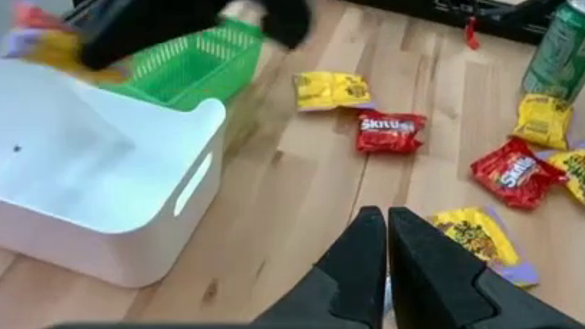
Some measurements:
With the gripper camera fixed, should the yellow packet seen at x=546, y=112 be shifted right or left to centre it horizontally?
Left.
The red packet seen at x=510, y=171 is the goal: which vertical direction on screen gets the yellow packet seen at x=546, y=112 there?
Down.
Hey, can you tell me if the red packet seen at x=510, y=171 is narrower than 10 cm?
Yes.
